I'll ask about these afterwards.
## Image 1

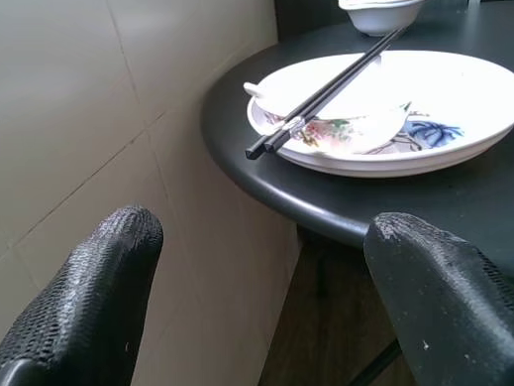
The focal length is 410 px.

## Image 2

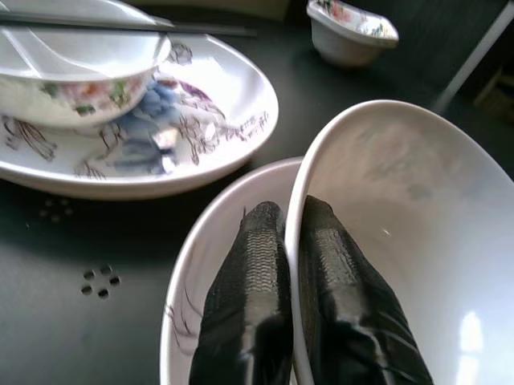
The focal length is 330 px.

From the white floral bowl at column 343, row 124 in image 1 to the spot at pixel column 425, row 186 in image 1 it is 7.7 cm.
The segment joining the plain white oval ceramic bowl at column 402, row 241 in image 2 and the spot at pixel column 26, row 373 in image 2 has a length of 16.4 cm.
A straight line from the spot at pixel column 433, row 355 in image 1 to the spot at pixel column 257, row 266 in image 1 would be 78.1 cm long.
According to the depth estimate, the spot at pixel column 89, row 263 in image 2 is 15.3 cm from the camera.
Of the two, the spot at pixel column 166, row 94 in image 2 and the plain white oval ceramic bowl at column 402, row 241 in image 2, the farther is the spot at pixel column 166, row 94 in image 2.
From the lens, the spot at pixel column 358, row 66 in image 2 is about 46.6 cm away.
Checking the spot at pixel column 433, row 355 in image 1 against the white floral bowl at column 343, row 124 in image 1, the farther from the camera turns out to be the white floral bowl at column 343, row 124 in image 1.
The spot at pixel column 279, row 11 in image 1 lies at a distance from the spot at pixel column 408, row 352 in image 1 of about 91.4 cm.
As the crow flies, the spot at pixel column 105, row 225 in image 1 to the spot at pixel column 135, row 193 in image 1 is 36.6 cm.
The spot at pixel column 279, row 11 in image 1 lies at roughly 88.7 cm from the camera.
